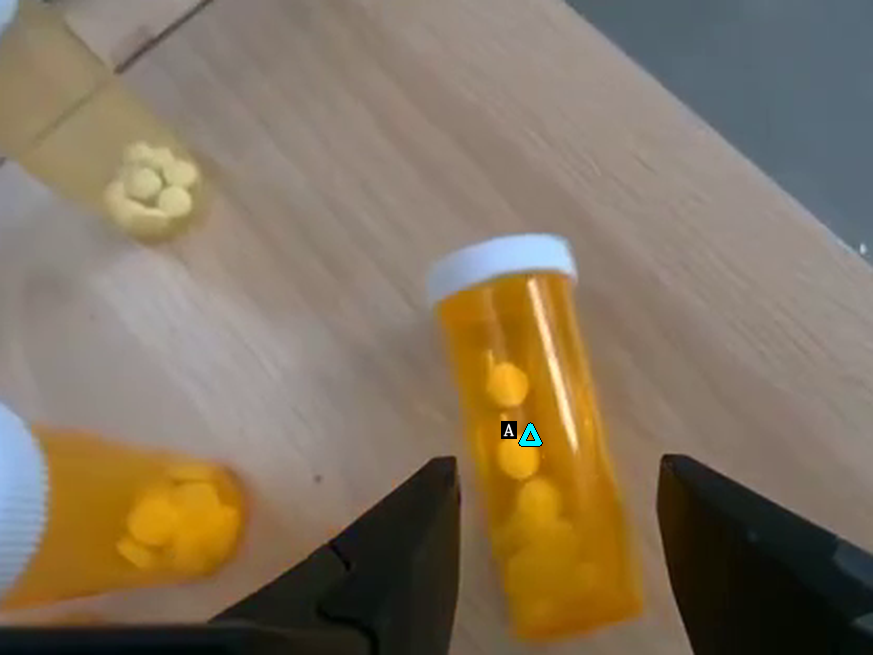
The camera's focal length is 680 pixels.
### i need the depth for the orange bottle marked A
10.8cm.

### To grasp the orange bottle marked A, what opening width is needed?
2.2cm.

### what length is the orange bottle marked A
6.5cm.

